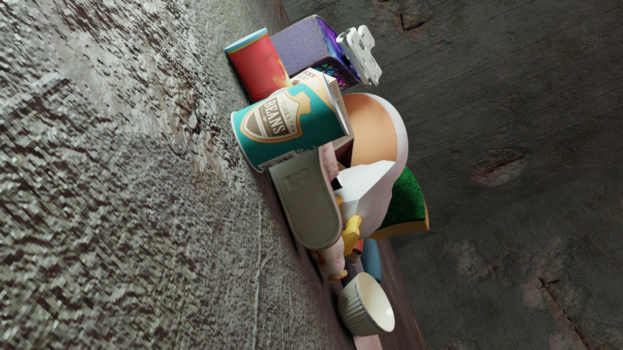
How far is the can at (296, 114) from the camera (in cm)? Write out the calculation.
Opposite edges: (241, 150), (335, 96)
Physical size ~ 15.9 cm
Apparent size = sqrt((335 - 241)**2 + (150 - 96)**2) = 108 px
Focal length ~ 450 px
Depth = focal length * physical size / apparent size = 450 * 15.9 / 108 = 66.2 cm
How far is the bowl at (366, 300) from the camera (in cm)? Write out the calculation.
Opposite edges: (364, 272), (364, 336)
Physical size ~ 11.9 cm
Apparent size = 336 - 272 = 64 px
Depth = focal length * physical size / apparent size = 450 * 11.9 / 64 = 83.7 cm
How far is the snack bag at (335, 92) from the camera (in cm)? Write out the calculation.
Opposite edges: (306, 68), (351, 140)
Physical size ~ 17.3 cm
Apparent size = sqrt((351 - 306)**2 + (140 - 68)**2) = 85 px
Depth = focal length * physical size / apparent size = 450 * 17.3 / 85 = 91.6 cm
